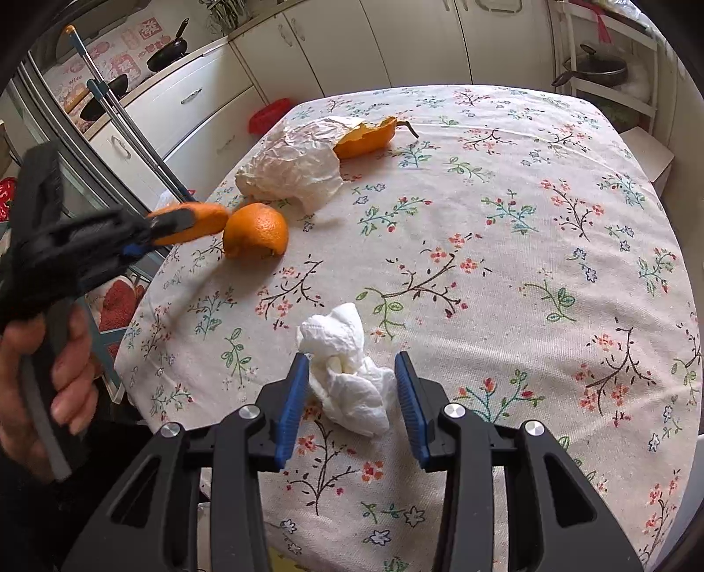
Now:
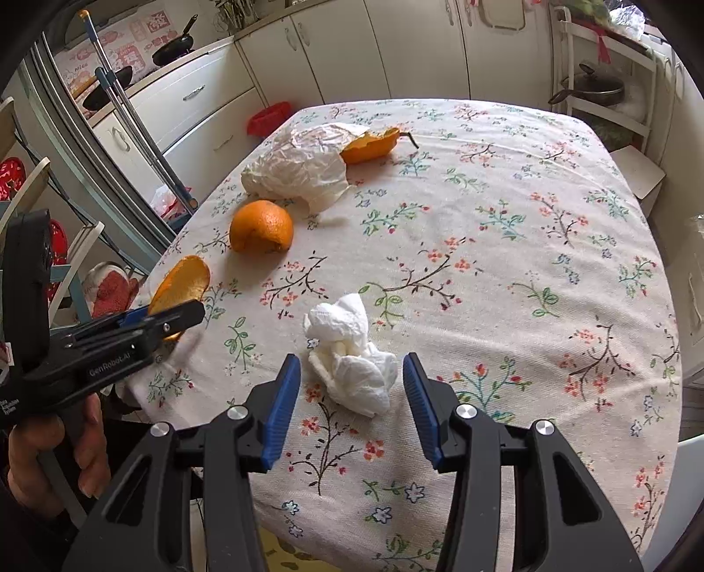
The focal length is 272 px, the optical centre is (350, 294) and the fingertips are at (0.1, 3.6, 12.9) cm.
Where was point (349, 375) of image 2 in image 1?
[345, 395]
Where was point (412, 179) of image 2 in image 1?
[412, 171]
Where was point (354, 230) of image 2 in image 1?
[351, 230]
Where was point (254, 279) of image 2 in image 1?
[250, 287]
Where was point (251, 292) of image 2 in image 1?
[247, 301]
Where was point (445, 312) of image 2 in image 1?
[450, 320]
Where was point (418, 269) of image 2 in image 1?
[420, 271]
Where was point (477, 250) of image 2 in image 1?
[484, 247]
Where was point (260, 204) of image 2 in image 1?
[253, 207]
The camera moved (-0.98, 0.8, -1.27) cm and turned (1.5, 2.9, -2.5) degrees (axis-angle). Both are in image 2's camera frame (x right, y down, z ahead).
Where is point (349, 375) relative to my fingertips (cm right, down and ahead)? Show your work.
Same point in image 1: (345, 395)
Lens distortion: small
Corrected for the turn = (345, 395) rotated by (-1.5, -2.9, 2.5) degrees = (326, 403)
Shift in y = 403 − 375 = 28 px
Pixels from centre = 403 − 294 = 109 px
Depth = (focal length × move down − pixels from centre × move ahead) / shift = (272 × 0.8 − 109 × (-1.27)) / 28 = (217.6 − (-138.43)) / 28 = 356.03 / 28 = 12.7 cm
Right of the camera = (x − centre x) × depth / focal length = (349 − 350) × 12.7 / 272 = 0.0 cm
Down from the camera = (y − centre y) × depth / focal length = (375 − 294) × 12.7 / 272 = 3.8 cm
From the fingertips = (right, down, depth) − fingertips = (0.0, 3.8, 12.7) − (0.1, 3.6, 12.9) = (-0.1, 0.2, -0.2) cm
Between the fingers? yes
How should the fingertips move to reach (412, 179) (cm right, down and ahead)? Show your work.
Same point in image 1: (412, 171)
Lens distortion: too large to triangulate
Depth by eye ≈ 20.5 cm
Right of the camera ≈ 5.0 cm
Down from the camera ≈ -9.5 cm
From the fingertips = (right, down, depth) − fingertips = (5.0, -9.5, 20.5) − (0.1, 3.6, 12.9) = (4.9, -13.1, 7.6) cm
Between the fingers? no
